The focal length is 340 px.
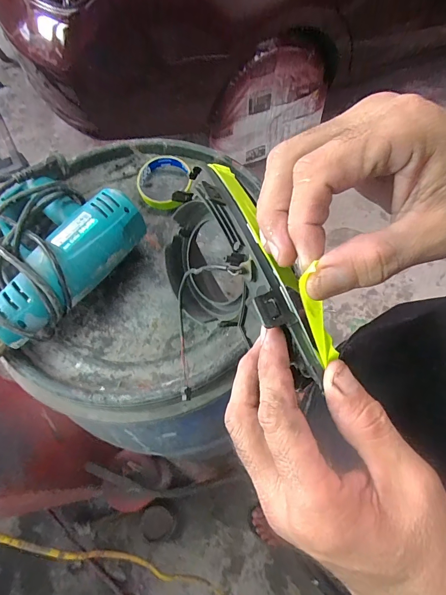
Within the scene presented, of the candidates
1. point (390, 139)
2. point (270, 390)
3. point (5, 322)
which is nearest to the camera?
point (390, 139)

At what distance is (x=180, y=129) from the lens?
4.604 feet

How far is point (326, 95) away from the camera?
153.4 centimetres

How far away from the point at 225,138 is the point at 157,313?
1.286m

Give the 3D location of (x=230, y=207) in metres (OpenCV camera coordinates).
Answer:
(0.005, -0.063, 0.237)

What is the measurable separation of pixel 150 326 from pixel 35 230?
0.747 feet

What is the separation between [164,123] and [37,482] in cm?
128.3

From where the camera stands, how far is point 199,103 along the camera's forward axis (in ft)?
4.360

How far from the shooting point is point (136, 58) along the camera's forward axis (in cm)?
113.2

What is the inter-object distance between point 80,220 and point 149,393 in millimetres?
212

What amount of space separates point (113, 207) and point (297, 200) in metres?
0.302

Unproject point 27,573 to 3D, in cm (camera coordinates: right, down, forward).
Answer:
(-59.7, 84.3, 104.5)

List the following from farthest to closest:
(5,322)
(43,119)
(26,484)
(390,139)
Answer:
(43,119) → (26,484) → (5,322) → (390,139)

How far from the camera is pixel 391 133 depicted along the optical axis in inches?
5.85

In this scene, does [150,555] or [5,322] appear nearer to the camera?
[5,322]

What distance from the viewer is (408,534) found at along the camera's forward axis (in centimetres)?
15.7

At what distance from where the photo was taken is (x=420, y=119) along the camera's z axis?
0.485 ft

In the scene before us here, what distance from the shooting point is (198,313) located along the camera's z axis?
13.80 inches

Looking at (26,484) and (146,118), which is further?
(146,118)

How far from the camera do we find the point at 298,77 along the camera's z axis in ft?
4.554

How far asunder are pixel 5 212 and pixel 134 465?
1.945 ft

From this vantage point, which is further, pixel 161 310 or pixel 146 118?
pixel 146 118

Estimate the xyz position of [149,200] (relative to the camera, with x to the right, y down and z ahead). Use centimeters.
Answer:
(-10.8, -14.2, 50.4)
